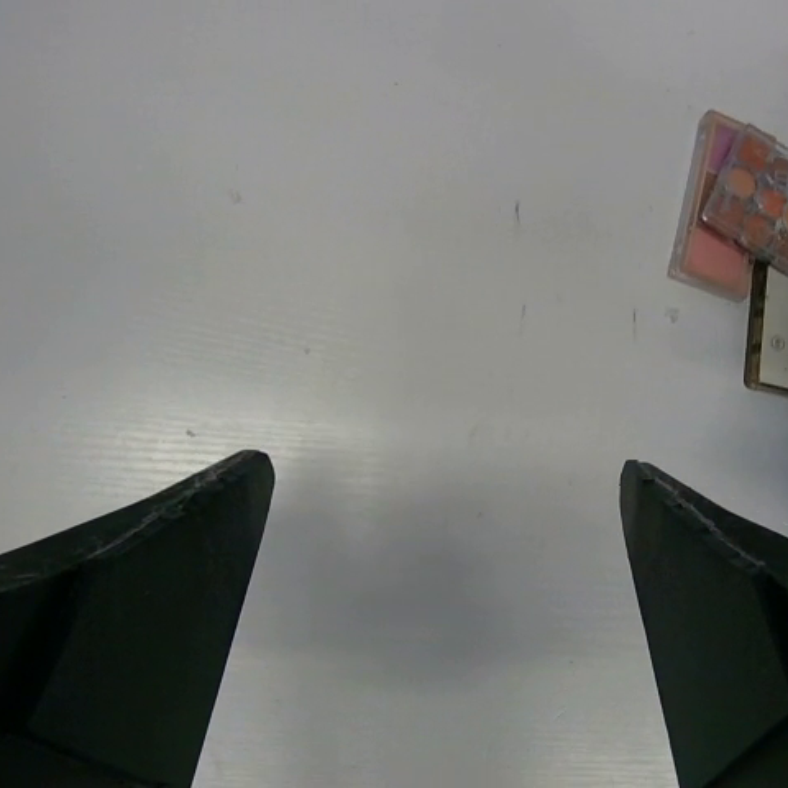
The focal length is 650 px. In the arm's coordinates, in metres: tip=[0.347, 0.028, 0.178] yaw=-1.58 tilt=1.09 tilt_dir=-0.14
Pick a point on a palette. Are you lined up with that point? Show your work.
Palette: at (772, 204)
Spot straight below the gripper: (373, 498)
Error right in the picture ≈ 0.215 m
Error up in the picture ≈ 0.167 m
Picture right, in the arm's axes = (cos(yaw), sin(yaw)) = (cos(-1.58), sin(-1.58)) = (-0.009, -1.000)
Picture up, in the arm's axes = (-sin(yaw), cos(yaw)) = (1.000, -0.009)
Move = error right * picture right + error up * picture up = 0.215 * (-0.009, -1.000) + 0.167 * (1.000, -0.009) = (0.165, -0.217) m
New position = tip + move = (0.347, 0.028) + (0.165, -0.217) = (0.512, -0.189) m
Length of the move = sqrt(0.165^2 + (-0.217)^2) = 0.273 m
Lined up (within 0.02 m)? 0.273 >= 0.02, so no
